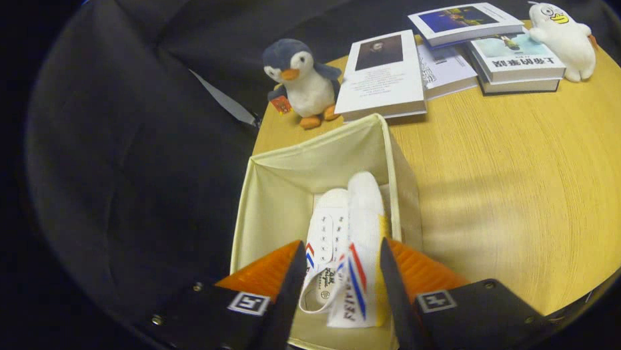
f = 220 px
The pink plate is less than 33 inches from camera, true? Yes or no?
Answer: not found
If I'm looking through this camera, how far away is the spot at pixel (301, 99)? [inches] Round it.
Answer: 19
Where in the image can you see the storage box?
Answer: (283, 182)
